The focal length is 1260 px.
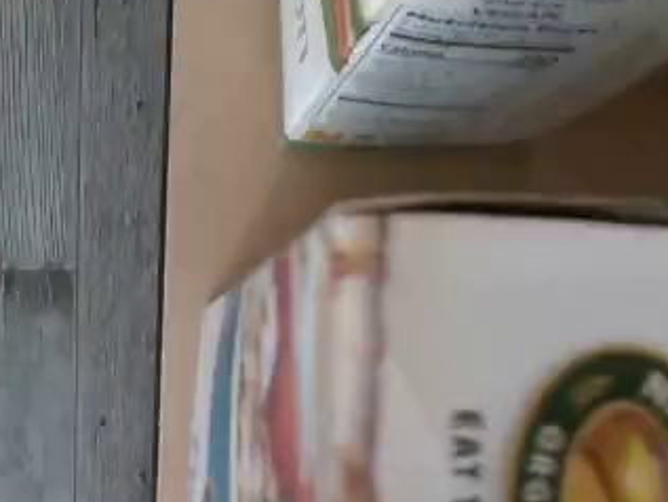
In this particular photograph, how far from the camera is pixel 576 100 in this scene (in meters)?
0.276

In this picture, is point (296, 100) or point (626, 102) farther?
point (626, 102)

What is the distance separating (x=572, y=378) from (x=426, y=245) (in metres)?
0.018

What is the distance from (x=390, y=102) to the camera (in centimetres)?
27.0

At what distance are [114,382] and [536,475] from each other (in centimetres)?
28.8

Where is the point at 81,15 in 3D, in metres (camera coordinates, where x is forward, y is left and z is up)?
(0.401, 0.081, 0.075)

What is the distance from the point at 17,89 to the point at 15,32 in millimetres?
18

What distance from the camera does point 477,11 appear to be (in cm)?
20.2

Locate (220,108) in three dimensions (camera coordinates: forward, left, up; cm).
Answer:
(32.3, 2.9, 3.6)

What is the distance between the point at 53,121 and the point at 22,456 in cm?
10.5

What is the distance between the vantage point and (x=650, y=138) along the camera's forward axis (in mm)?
336

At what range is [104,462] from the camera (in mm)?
386

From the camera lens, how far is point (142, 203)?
15.63 inches

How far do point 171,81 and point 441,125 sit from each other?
0.074m

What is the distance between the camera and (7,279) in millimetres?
389

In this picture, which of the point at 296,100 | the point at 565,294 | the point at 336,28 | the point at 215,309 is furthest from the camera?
the point at 296,100

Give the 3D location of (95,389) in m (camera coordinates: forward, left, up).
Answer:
(0.389, 0.074, -0.043)

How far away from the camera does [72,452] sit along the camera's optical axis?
38.5 centimetres

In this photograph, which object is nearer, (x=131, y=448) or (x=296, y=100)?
(x=296, y=100)

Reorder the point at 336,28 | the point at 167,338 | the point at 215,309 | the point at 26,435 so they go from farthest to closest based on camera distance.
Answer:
1. the point at 26,435
2. the point at 167,338
3. the point at 215,309
4. the point at 336,28

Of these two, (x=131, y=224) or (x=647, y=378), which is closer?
(x=647, y=378)

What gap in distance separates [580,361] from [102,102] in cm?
30.2

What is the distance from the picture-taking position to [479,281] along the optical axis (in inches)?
4.56
